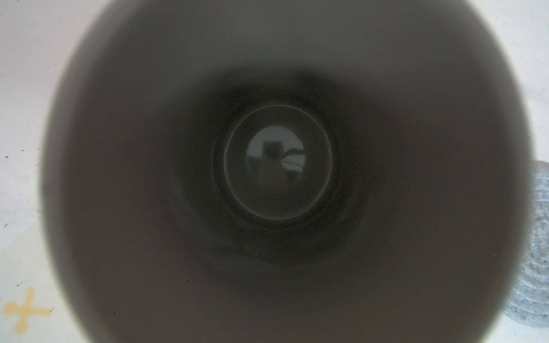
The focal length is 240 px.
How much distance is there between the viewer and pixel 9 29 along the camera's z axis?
15.2cm

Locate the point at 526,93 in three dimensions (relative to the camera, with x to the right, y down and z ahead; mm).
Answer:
(201, -58, 182)

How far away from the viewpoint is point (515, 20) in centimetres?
18.2

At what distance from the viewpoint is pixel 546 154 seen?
182mm

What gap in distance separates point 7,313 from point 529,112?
0.38m

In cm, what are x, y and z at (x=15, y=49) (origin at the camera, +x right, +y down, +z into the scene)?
(-15.8, -7.0, 15.3)

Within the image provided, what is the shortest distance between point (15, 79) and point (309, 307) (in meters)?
0.20

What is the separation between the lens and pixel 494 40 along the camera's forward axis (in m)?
0.18

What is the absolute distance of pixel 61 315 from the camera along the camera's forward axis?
6.04 inches

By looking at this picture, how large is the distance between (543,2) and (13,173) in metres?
0.40

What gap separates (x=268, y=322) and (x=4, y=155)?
0.600 ft

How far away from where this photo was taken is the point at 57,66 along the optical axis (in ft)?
0.51

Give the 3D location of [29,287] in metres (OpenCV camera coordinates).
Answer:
(-0.141, 0.063, 0.152)

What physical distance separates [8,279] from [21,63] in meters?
0.12

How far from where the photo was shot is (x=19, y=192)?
15.2cm

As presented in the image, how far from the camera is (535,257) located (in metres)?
0.17

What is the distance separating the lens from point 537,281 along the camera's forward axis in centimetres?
17.3

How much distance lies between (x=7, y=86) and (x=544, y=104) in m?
0.38
